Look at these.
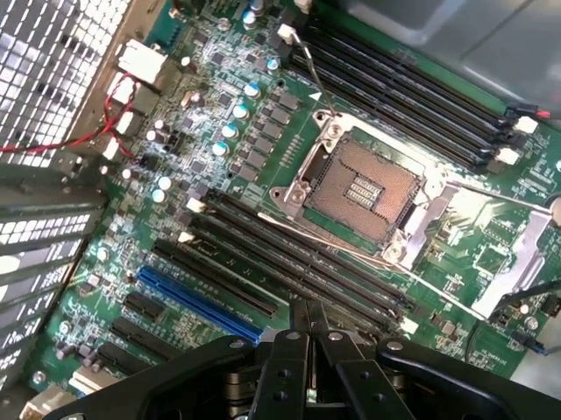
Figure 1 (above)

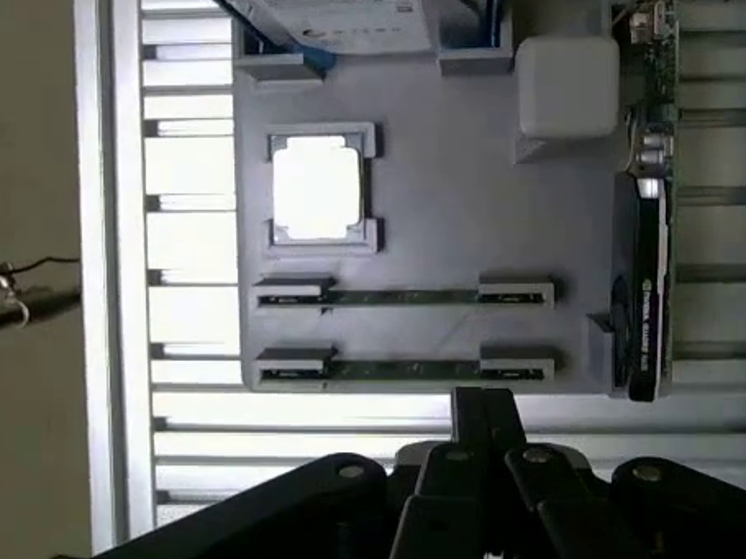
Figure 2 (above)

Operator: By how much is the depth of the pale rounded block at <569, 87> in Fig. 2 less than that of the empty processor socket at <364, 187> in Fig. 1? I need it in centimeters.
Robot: 3.5 cm.
